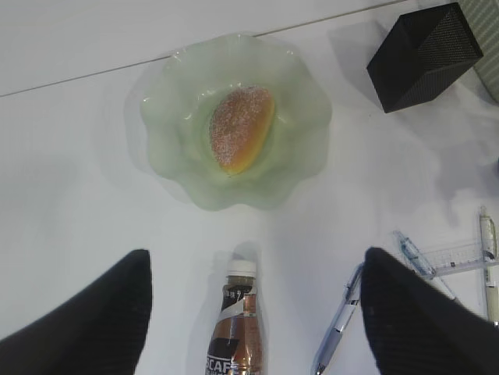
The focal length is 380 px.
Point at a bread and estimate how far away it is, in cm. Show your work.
Pixel: (242, 120)
Endpoints: (223, 169), (254, 86)
Apparent span = √((254 − 223)² + (169 − 86)²) = 89 px
Actual span ≈ 10.5 cm
Distance = focal length × actual span / apparent span = 380 × 10.5 / 89 = 44.8 cm
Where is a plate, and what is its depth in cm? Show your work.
Pixel: (205, 70)
Endpoints: (145, 124), (330, 119)
Apparent span = √((330 − 145)² + (124 − 119)²) = 185 px
Actual span ≈ 21.5 cm
Distance = focal length × actual span / apparent span = 380 × 21.5 / 185 = 44.2 cm
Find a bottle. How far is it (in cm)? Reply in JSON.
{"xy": [235, 351], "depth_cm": 37.8}
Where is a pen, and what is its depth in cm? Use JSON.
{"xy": [352, 289], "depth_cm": 44.6}
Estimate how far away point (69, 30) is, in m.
0.516
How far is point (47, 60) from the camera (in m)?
0.504
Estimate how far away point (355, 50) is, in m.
0.533
